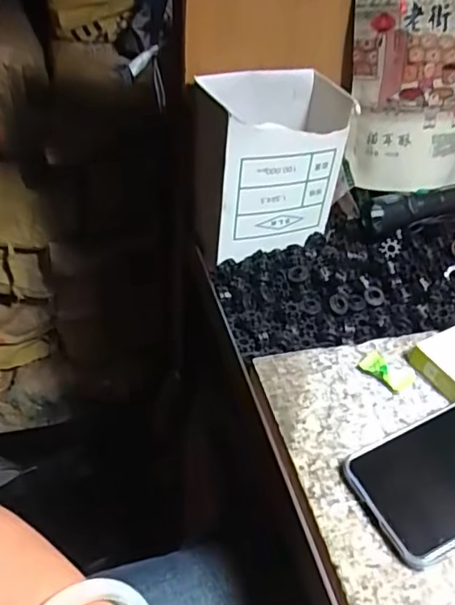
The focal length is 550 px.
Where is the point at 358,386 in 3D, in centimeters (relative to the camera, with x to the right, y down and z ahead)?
(9.8, 6.3, 40.8)

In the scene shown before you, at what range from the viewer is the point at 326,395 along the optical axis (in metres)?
0.399

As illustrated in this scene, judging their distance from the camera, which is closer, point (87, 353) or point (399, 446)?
point (399, 446)

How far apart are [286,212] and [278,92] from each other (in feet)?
0.371

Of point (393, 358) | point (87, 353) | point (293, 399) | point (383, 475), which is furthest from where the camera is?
point (87, 353)

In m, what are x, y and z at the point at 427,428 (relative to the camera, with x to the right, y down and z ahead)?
(0.131, 0.083, 0.356)

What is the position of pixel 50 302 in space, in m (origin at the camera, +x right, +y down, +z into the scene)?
(-0.388, -0.001, 1.200)

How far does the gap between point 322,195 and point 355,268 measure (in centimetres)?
7.5

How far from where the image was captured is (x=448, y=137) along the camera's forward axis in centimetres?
53.0

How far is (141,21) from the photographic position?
2.824ft

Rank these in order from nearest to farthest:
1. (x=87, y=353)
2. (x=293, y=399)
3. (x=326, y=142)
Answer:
(x=293, y=399) → (x=326, y=142) → (x=87, y=353)

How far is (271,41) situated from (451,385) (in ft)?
1.095

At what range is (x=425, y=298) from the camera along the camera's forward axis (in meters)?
0.486

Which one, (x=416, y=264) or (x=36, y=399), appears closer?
(x=416, y=264)

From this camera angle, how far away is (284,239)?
1.758 feet

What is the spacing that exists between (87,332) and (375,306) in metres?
0.859

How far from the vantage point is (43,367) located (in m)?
1.281

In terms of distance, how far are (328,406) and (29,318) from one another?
96.1 cm

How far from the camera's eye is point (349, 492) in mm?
336

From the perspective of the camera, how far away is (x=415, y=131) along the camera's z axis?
1.705ft

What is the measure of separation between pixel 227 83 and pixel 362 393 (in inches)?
11.68

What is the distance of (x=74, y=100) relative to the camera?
90.7cm
